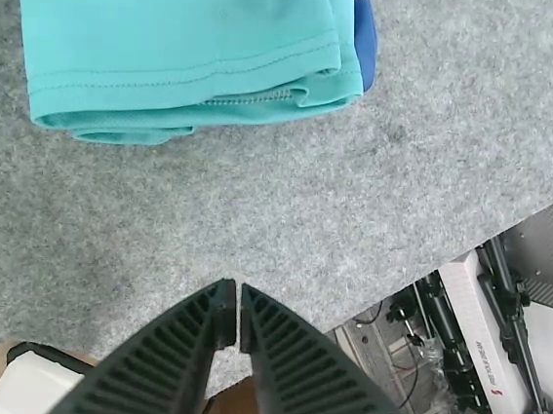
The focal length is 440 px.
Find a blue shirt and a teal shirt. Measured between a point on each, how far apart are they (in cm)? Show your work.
Blue shirt: at (366, 45), depth ≈ 22.2 cm
Teal shirt: at (190, 55), depth ≈ 19.7 cm
Gap in the image plane ≈ 8.5 cm
Depth gap = 22.2 - 19.7 = 2.5 cm
Distance = √(gap in the image plane² + depth gap²) = √(8.5² + 2.5²) = 8.9 cm
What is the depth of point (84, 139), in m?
0.21
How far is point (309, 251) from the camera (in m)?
0.29
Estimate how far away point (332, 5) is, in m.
0.20
